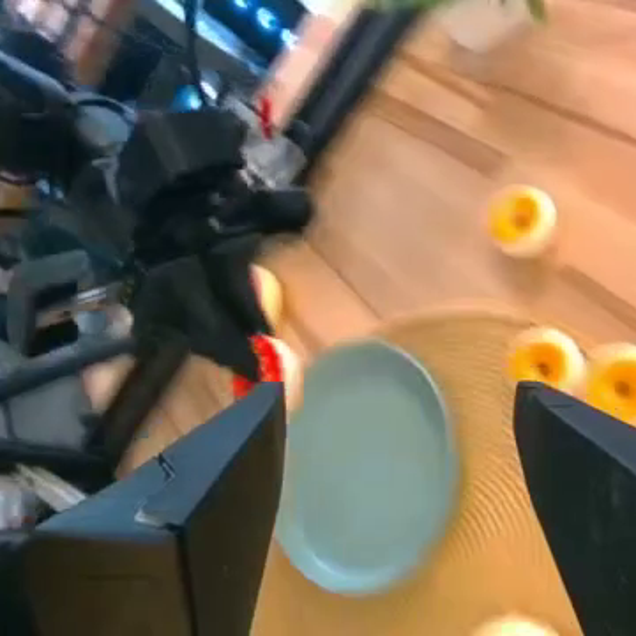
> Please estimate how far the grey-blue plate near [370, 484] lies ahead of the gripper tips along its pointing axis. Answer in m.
0.27
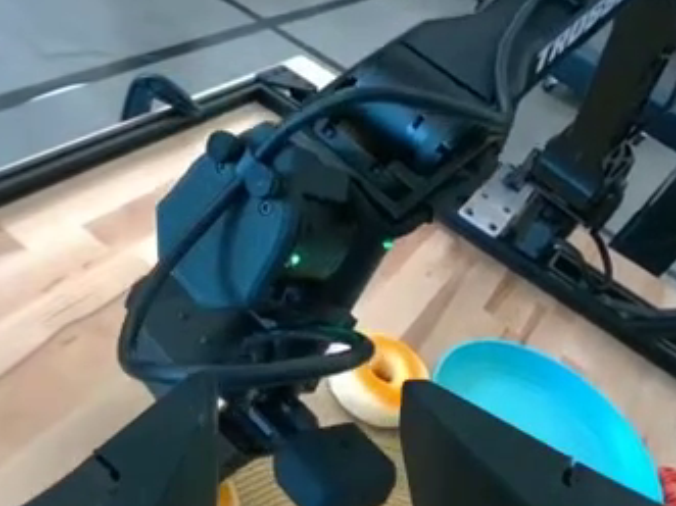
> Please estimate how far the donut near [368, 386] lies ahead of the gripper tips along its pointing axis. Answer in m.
0.35
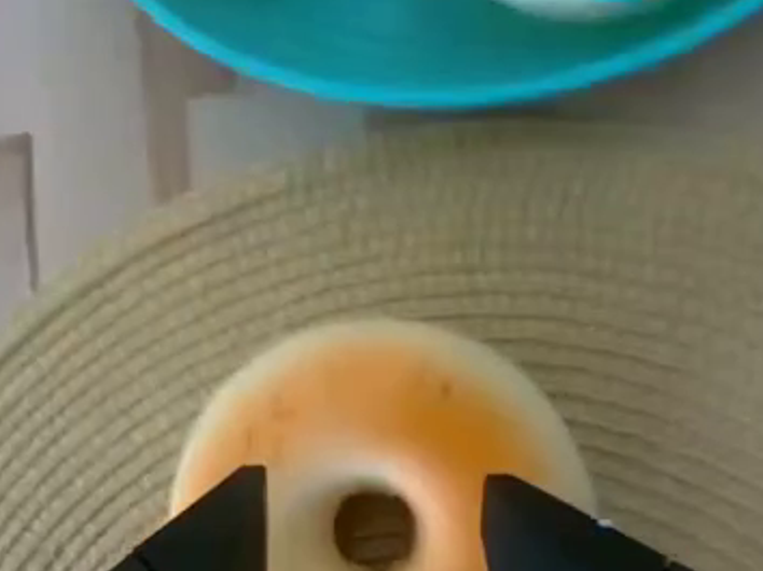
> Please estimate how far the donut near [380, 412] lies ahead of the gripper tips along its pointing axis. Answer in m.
0.02
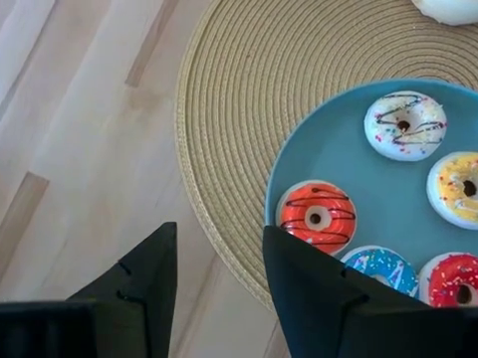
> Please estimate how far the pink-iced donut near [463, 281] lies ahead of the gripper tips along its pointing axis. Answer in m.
0.06
